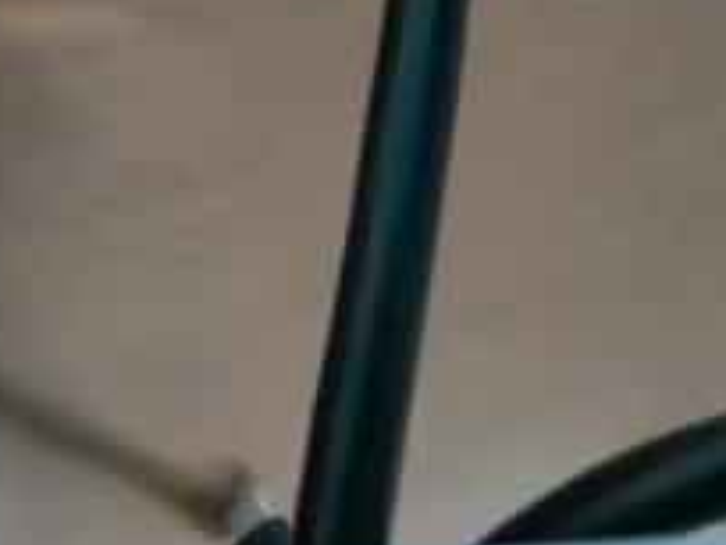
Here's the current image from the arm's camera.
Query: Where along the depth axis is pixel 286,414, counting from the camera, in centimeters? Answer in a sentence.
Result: From the look of it, pixel 286,414 is 20.0 centimetres from the camera.
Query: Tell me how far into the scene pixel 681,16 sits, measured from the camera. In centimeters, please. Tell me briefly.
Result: The depth at pixel 681,16 is 27.9 centimetres.
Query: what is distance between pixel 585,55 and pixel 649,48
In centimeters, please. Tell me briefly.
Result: The distance of pixel 585,55 from pixel 649,48 is about 2.5 centimetres.
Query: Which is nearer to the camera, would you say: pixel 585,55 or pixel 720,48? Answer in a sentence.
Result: When pixel 585,55 and pixel 720,48 are compared by distance to the camera, the closer is pixel 585,55.
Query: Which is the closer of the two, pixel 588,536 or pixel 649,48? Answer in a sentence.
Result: Between pixel 649,48 and pixel 588,536, the nearer to the camera turns out to be pixel 588,536.
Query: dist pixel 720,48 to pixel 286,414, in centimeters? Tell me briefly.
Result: The 3D distance between pixel 720,48 and pixel 286,414 comes to 15.9 centimetres.
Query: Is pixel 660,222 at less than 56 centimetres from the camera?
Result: Yep
